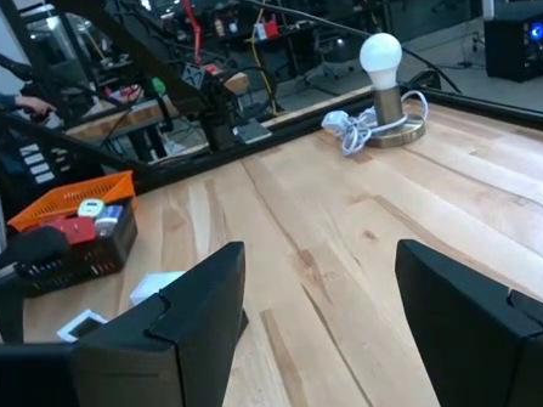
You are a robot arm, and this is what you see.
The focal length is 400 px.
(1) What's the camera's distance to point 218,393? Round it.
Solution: Approximately 8 centimetres.
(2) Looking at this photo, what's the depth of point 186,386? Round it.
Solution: Roughly 7 centimetres.
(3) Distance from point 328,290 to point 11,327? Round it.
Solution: I get 28 centimetres.
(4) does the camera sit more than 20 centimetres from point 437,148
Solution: yes
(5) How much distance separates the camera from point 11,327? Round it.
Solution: Around 36 centimetres.
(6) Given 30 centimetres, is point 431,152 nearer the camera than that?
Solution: no
